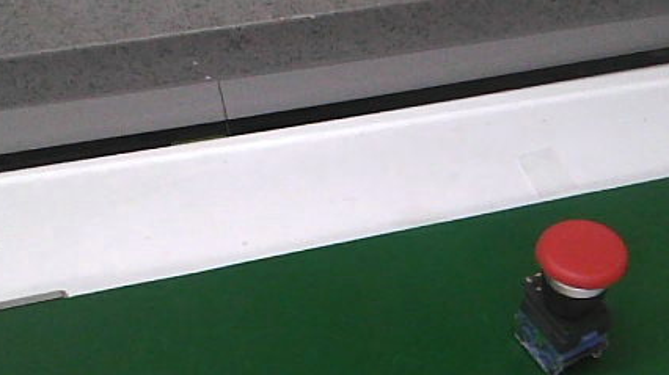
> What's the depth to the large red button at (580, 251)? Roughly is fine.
33 centimeters
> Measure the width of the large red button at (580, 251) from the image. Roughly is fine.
4 centimeters
